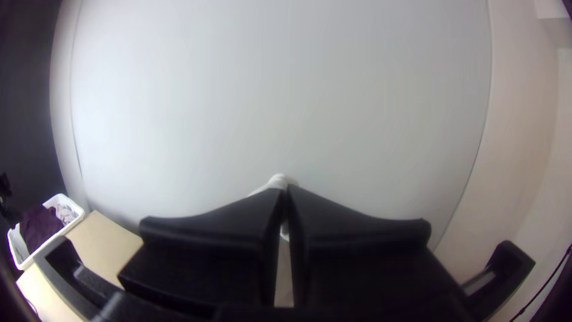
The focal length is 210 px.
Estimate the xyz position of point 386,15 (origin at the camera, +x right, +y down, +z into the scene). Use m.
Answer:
(0.257, -0.311, 0.410)

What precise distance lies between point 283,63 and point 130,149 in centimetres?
63.4

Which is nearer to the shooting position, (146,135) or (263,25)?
(263,25)

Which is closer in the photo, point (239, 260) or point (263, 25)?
point (239, 260)

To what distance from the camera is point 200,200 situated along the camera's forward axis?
611mm

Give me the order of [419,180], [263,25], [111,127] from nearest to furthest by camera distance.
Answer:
[263,25] < [419,180] < [111,127]

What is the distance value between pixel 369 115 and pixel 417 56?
0.712 ft

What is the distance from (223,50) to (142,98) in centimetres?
33.0

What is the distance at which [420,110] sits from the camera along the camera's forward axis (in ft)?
1.536

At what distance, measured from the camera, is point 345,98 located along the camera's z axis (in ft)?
1.581

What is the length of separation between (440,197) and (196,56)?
877mm

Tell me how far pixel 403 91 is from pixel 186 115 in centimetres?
59.7

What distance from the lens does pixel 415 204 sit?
0.544m

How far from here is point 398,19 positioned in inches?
16.09

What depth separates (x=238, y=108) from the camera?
0.515 meters

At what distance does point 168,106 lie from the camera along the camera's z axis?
21.09 inches

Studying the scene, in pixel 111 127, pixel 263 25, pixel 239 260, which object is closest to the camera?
pixel 239 260

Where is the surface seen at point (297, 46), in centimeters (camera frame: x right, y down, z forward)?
(2.5, -21.7, 45.9)

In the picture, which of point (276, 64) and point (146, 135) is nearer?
point (276, 64)

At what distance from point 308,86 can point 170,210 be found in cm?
65.1

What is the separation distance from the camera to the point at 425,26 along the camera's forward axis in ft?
1.318

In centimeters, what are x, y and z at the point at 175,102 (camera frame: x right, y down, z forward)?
(-32.4, -9.9, 53.0)

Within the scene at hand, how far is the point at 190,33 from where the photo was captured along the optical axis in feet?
1.542
